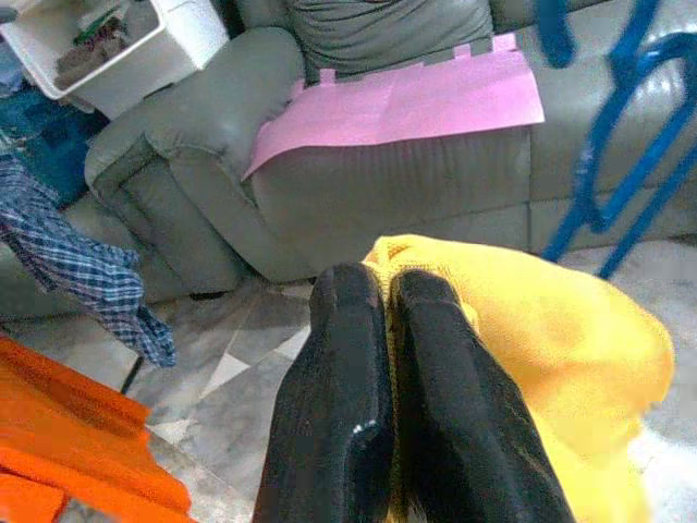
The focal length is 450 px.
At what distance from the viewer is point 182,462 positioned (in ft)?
3.05

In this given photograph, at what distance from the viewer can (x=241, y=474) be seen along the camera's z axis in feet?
2.85

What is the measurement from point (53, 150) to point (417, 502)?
1184 mm

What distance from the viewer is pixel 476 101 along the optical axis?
78.6cm

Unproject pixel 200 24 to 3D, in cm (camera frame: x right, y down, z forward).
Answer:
(-37.2, -57.3, 107.7)

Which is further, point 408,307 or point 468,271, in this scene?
point 468,271

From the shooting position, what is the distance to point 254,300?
1.22m

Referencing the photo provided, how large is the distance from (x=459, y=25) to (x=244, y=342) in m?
0.95

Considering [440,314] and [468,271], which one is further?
[468,271]

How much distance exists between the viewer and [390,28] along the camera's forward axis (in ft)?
3.59

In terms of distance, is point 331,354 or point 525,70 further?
point 525,70

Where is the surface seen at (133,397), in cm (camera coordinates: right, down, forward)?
(-55.2, 35.2, 110.2)

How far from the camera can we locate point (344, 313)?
7.3 centimetres

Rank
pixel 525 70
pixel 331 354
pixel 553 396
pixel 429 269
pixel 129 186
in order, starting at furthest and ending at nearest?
pixel 129 186 > pixel 525 70 > pixel 553 396 > pixel 429 269 > pixel 331 354

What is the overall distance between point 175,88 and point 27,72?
32.3 centimetres

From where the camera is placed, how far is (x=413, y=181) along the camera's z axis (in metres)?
0.81

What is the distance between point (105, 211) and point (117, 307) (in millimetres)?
473

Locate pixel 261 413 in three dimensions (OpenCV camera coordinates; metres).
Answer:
(-0.196, 0.338, 0.951)

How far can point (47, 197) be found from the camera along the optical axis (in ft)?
2.13

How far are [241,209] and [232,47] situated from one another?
0.46 metres

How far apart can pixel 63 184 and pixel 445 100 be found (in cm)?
87.9

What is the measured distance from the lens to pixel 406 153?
775 millimetres

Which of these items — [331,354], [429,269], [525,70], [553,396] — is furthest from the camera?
[525,70]
